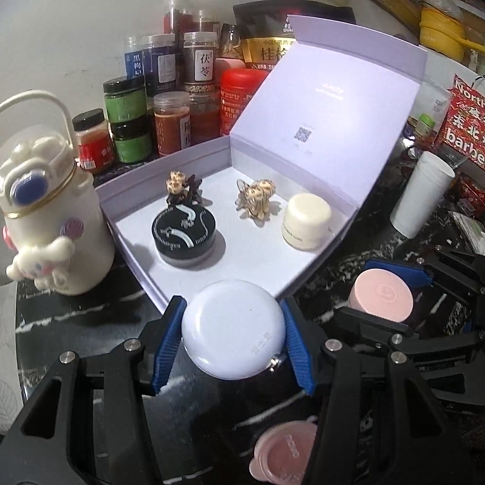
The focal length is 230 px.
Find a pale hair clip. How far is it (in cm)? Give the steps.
Position in the image: (255, 197)
Edges: (253, 219), (256, 180)
Apparent span = √((256 - 253)² + (219 - 180)²) = 39 px
Real span ≈ 4.9 cm
Distance = focal length × real span / apparent span = 230 × 4.9 / 39 = 28.9 cm
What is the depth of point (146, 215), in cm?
28.3
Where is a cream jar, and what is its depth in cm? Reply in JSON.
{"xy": [307, 220], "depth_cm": 22.9}
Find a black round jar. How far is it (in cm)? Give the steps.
Position in the image: (185, 231)
Edges: (153, 235), (215, 235)
Apparent span = 215 - 153 = 62 px
Real span ≈ 6.3 cm
Distance = focal length × real span / apparent span = 230 × 6.3 / 62 = 23.4 cm
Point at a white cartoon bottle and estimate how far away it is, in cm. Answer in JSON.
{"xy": [50, 223], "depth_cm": 13.2}
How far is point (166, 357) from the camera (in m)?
0.080
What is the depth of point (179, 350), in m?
0.183
